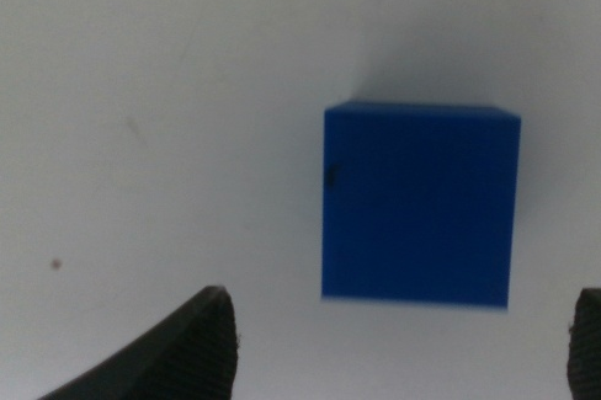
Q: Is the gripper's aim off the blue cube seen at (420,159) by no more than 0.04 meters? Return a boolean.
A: True
